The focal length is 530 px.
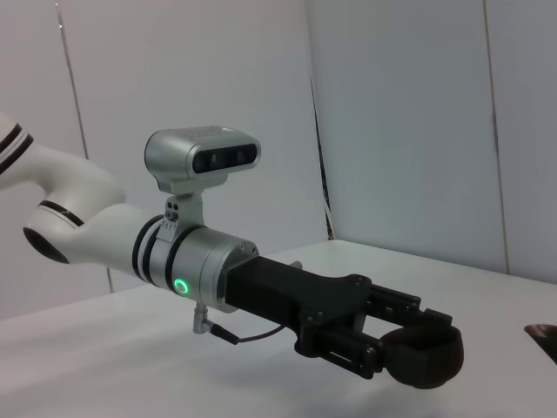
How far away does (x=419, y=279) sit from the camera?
685mm

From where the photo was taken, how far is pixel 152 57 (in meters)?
0.804

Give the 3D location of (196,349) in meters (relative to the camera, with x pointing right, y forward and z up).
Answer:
(-0.090, 0.544, -0.143)

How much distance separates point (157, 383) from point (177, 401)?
46 millimetres

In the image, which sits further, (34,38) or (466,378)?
(34,38)

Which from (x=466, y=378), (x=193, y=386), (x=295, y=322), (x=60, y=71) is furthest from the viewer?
(x=60, y=71)

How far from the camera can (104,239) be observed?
42.3 centimetres

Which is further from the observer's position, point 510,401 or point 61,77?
point 61,77

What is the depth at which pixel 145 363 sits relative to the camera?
52.6 cm

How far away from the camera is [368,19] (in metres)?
0.774

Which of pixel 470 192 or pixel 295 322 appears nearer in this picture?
pixel 295 322

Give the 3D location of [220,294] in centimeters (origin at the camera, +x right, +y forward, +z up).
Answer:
(-4.5, 37.3, -6.0)

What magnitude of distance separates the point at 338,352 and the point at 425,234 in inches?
19.39

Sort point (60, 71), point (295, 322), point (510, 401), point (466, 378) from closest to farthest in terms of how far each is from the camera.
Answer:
point (295, 322)
point (510, 401)
point (466, 378)
point (60, 71)

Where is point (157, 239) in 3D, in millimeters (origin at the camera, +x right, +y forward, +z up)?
(-96, 402, -23)

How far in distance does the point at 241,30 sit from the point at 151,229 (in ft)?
1.800

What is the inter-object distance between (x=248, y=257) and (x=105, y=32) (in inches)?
20.88

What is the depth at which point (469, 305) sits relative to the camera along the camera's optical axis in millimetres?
570

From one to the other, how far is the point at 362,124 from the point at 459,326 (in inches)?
16.26

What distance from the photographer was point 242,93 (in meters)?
0.877

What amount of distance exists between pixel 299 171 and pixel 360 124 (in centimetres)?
15.3

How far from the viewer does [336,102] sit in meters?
0.890

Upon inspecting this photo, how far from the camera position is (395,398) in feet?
1.309
